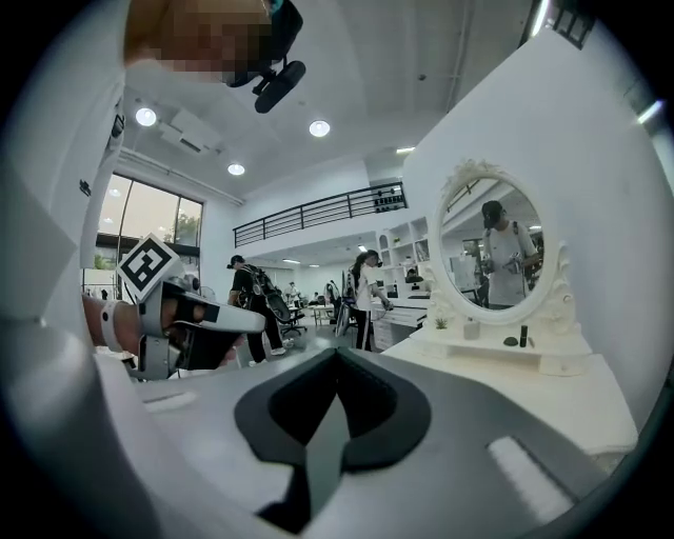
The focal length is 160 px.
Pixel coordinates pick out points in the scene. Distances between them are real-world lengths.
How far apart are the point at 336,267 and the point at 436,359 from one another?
5.09 meters

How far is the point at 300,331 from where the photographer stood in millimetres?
3826

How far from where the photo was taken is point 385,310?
1.93 metres

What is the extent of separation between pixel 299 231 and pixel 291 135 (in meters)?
2.78

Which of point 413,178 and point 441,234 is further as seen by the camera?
point 413,178

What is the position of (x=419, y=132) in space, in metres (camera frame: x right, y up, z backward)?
(2.493, 4.124, -3.597)

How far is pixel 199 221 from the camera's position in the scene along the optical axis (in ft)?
14.30

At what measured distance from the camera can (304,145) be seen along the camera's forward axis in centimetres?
391.8

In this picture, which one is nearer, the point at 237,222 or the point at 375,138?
the point at 375,138

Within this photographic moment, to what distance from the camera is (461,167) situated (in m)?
0.52

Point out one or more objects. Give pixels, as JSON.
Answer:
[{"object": "mirror", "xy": [495, 247]}]

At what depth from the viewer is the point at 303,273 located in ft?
18.98

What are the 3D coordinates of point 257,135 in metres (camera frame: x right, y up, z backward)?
(-2.154, 3.638, -3.312)

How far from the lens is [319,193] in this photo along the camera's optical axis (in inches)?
182.97

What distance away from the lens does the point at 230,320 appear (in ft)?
0.50

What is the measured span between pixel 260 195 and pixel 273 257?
242.0 centimetres

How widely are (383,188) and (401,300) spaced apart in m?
3.37

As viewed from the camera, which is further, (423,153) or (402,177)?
(402,177)
